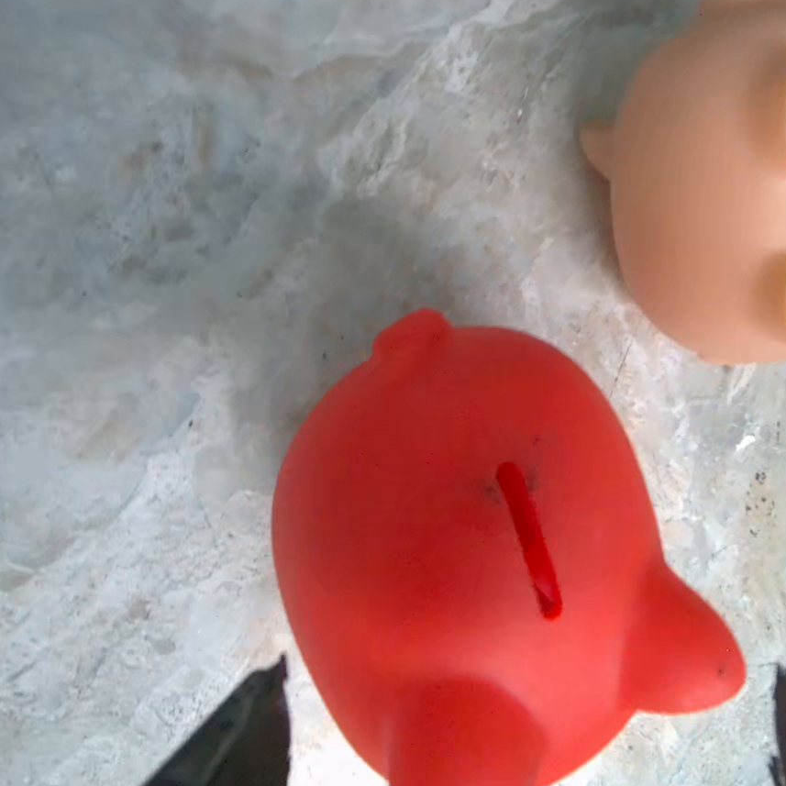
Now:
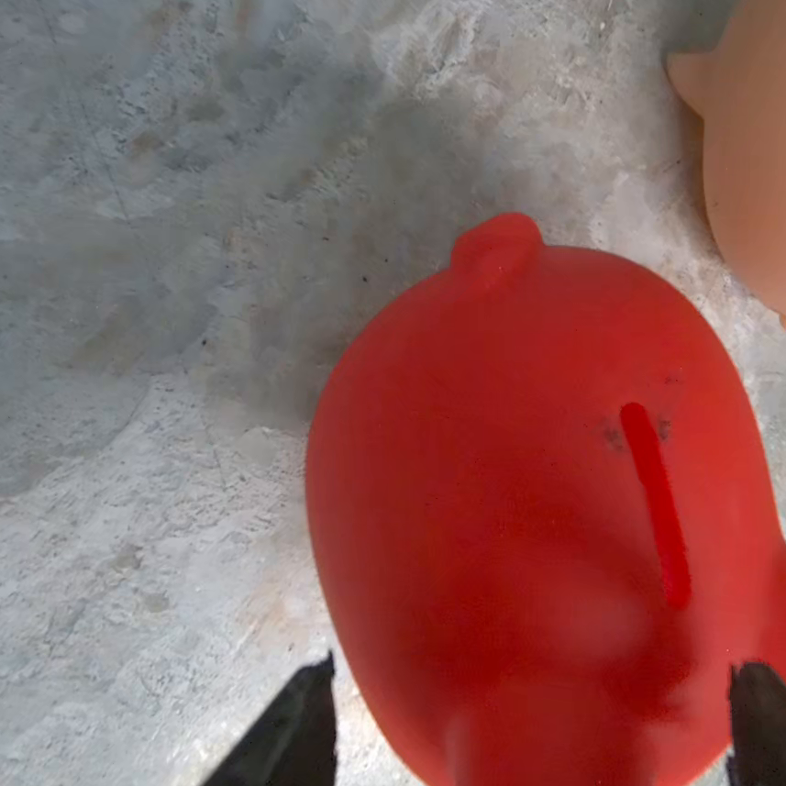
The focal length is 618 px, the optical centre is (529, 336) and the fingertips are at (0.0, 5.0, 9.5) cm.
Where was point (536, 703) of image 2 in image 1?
[441, 697]
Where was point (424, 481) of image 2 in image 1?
[354, 534]
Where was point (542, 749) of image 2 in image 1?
[443, 731]
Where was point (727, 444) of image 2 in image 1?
[599, 482]
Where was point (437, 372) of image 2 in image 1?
[362, 447]
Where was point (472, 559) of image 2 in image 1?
[391, 594]
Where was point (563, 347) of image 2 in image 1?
[459, 418]
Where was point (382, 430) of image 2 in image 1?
[322, 495]
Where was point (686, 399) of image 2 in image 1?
[554, 453]
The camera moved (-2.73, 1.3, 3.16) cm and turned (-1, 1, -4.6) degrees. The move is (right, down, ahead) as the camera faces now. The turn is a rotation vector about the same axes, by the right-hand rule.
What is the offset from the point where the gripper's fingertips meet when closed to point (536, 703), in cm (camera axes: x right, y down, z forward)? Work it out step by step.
Same point in image 1: (441, 697)
Lens distortion: small
Corrected for the turn = (441, 697) rotated by (1, -1, 4.6) degrees = (403, 675)
Disparity in x = 403 - 536 = -133 px
Pixels from centre = 403 - 529 = -126 px
Depth = (focal length * move right - pixels from centre * move ahead) / disparity = (618 * (-2.73) - (-126) * 3.16) / (-133) = (-1687.14 - (-398.16)) / (-133) = -1288.98 / (-133) = 9.7 cm
Right of the camera: about 0.1 cm
Down from the camera: about 5.4 cm
From the fingertips = (right, down, depth) - fingertips = (0.1, 5.4, 9.7) - (0.0, 5.0, 9.5) = (0.1, 0.4, 0.2) cm
Between the fingers? yes
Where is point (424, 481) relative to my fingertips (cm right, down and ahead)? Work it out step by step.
Same point in image 1: (354, 534)
Lens distortion: small
Corrected for the turn = (354, 534) rotated by (1, -1, 4.6) degrees = (328, 508)
Disparity in x = 328 - 424 = -96 px
Pixels from centre = 328 - 529 = -201 px
Depth = (focal length * move right - pixels from centre * move ahead) / disparity = (618 * (-2.73) - (-201) * 3.16) / (-96) = (-1687.14 - (-635.16)) / (-96) = -1051.98 / (-96) = 11.0 cm
Right of the camera: about -1.9 cm
Down from the camera: about 2.4 cm
From the fingertips = (right, down, depth) - fingertips = (-1.9, 2.4, 11.0) - (0.0, 5.0, 9.5) = (-1.9, -2.6, 1.5) cm
Between the fingers? no
